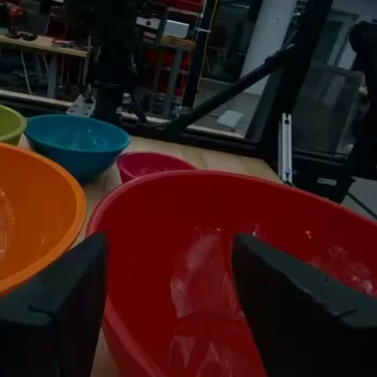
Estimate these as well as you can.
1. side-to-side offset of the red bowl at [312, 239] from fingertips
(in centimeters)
right: 13.3
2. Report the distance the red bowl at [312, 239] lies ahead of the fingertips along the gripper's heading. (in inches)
6.5
